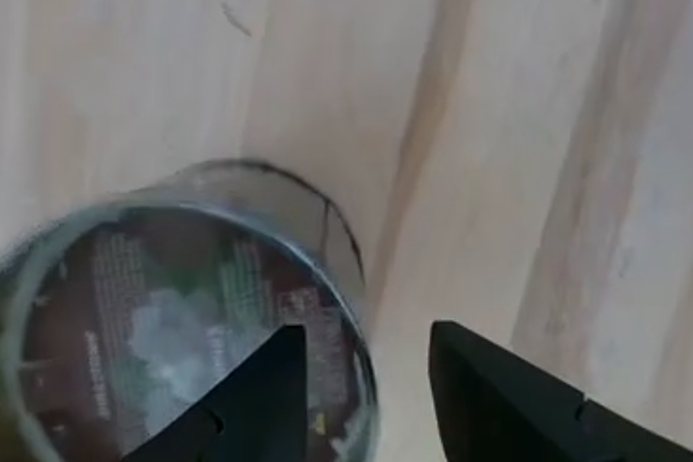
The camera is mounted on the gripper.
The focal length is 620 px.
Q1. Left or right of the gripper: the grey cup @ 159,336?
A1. left

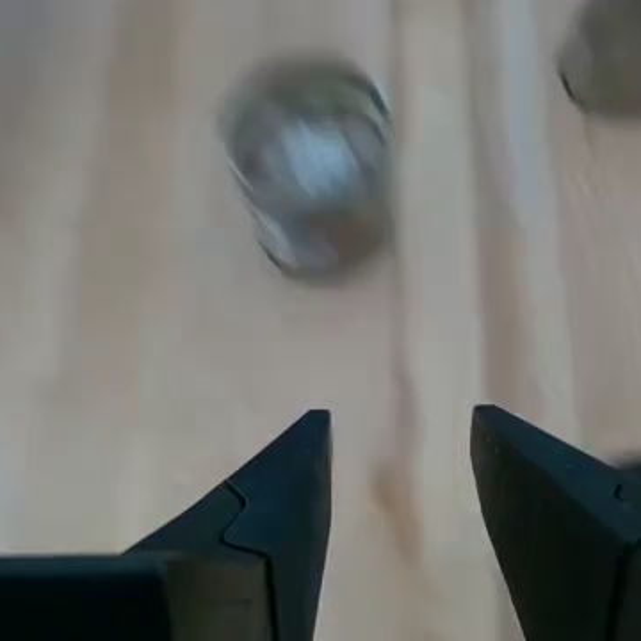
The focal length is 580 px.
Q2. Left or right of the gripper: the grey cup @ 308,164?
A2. left

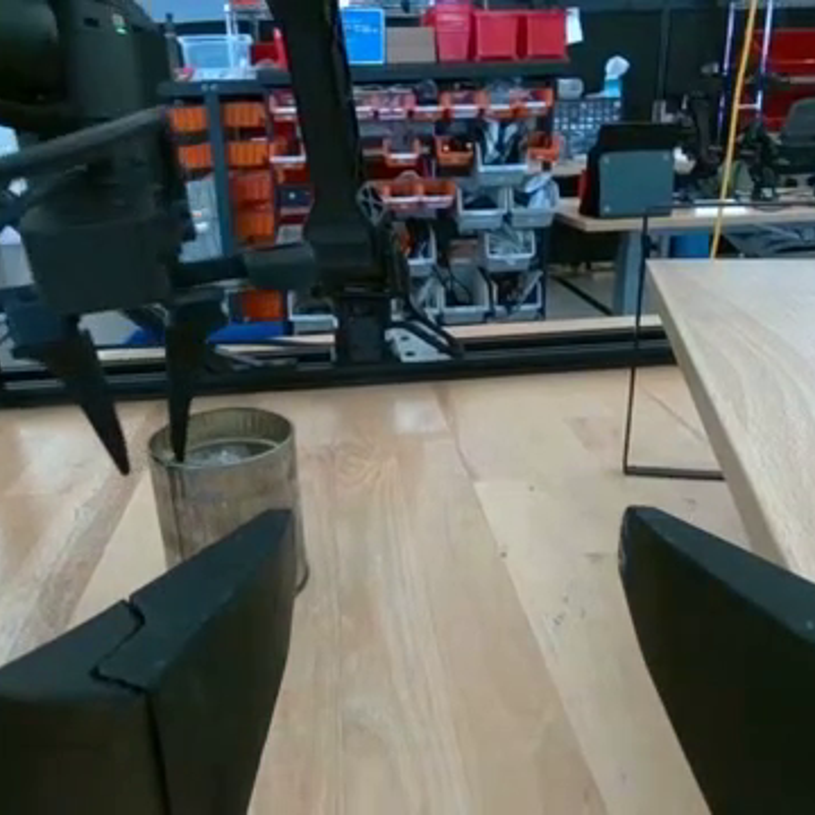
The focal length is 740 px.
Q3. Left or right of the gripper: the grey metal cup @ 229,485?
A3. left

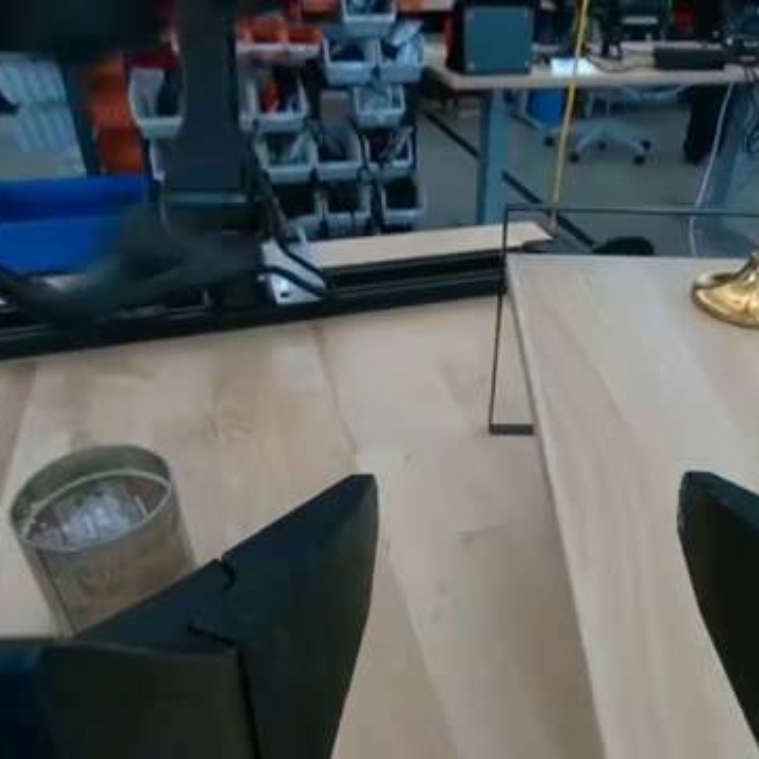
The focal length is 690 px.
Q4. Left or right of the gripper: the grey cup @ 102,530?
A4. left

